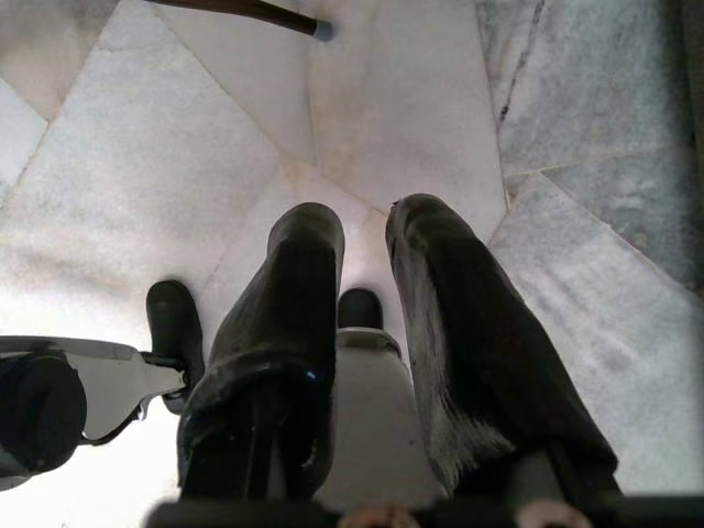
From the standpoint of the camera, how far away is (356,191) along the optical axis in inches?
25.54

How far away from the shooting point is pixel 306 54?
64.0 centimetres

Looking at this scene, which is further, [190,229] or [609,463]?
[190,229]

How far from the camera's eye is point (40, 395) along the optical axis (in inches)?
12.62

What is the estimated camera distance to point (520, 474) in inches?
3.00

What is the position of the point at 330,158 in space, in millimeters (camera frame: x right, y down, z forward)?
(-31, -148, 647)

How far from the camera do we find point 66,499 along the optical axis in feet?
2.285

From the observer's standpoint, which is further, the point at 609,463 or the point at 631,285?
the point at 631,285

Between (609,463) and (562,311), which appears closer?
(609,463)

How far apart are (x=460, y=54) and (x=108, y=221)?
57.5 cm

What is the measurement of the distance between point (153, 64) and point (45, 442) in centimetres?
54.0

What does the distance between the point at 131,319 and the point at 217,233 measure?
0.186 meters

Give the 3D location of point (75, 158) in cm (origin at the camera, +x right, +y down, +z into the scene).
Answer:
(-41.7, -15.3, 66.3)

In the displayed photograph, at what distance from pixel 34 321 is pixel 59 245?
4.90 inches

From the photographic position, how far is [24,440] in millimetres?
307

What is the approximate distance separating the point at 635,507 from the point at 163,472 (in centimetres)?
75.4

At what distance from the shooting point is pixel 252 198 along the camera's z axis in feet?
2.141

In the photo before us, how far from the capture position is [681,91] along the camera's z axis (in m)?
0.631

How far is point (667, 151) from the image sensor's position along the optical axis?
0.631 metres

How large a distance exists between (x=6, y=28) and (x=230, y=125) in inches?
14.56

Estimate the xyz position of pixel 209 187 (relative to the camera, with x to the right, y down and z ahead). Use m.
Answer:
(-0.210, -0.108, 0.654)
